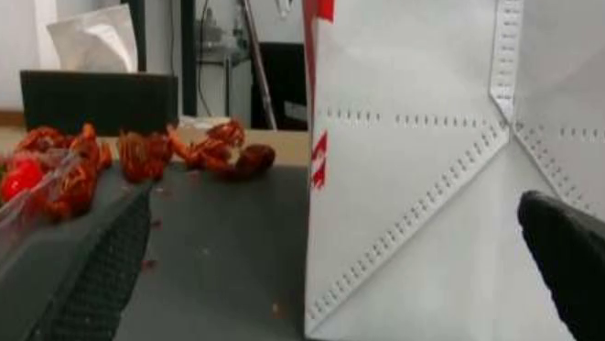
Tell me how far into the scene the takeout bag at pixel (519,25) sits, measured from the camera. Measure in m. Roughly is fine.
0.21 meters
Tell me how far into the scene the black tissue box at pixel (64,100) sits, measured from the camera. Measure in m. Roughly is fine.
0.72 meters
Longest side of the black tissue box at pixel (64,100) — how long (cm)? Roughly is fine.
24 centimeters
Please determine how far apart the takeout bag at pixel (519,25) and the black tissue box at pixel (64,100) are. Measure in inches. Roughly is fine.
28 inches
